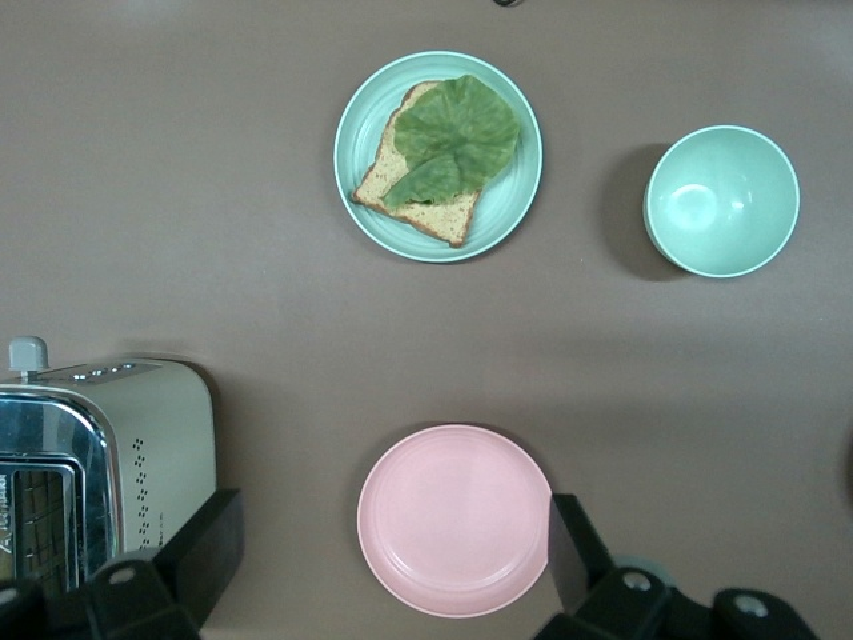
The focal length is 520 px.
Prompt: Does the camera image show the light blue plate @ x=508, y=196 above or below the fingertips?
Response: above

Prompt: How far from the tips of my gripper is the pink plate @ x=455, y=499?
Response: 39.2 cm

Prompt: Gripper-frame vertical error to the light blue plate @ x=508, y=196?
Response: 15.8 cm up

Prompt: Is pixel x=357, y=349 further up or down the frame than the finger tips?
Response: up

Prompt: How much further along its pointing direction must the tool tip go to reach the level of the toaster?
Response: 19.4 cm

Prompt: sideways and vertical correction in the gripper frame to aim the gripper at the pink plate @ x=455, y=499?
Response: 3.5 cm right, 15.0 cm down

